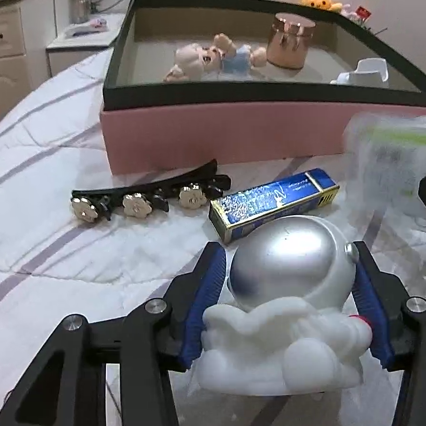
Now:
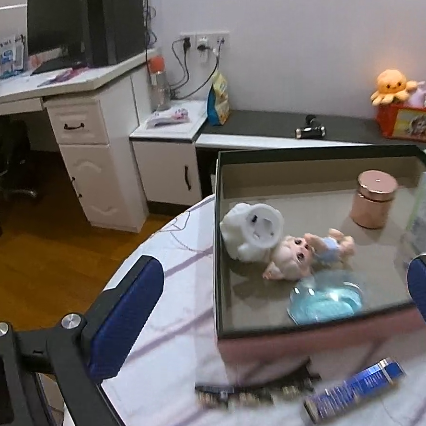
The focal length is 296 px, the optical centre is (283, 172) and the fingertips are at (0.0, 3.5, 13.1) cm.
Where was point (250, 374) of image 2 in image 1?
[142, 180]
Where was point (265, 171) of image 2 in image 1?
[178, 19]
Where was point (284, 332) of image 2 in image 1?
[182, 93]
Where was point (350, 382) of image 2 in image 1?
[269, 185]
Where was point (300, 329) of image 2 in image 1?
[201, 91]
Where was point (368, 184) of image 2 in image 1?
[284, 19]
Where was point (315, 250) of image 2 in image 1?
[223, 54]
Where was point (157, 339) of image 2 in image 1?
[39, 154]
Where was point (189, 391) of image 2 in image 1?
[65, 206]
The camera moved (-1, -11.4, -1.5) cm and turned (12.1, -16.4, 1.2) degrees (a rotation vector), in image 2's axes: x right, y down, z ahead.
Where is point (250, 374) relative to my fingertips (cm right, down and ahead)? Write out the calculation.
In image 1: (142, 180)
Lens distortion: too large to triangulate
Depth ≈ 19.1 cm
Right of the camera ≈ -2.5 cm
Down from the camera ≈ 15.8 cm
From the fingertips = (right, down, depth) − fingertips = (-2.5, 15.8, 19.1) − (0.0, 3.5, 13.1) = (-2.5, 12.3, 6.0) cm
If I closed now, would that point be between the fingertips? no
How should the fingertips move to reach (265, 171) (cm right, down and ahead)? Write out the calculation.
In image 1: (178, 19)
Lens distortion: too large to triangulate
Depth ≈ 37.6 cm
Right of the camera = (x − centre x) × depth ÷ focal length = (265 − 283) × 37.6 ÷ 296 = -2.3 cm
Down from the camera = (y − centre y) × depth ÷ focal length = (171 − 172) × 37.6 ÷ 296 = -0.1 cm
From the fingertips = (right, down, depth) − fingertips = (-2.3, -0.1, 37.6) − (0.0, 3.5, 13.1) = (-2.3, -3.6, 24.5) cm
If I closed now, would that point be between the fingertips? no
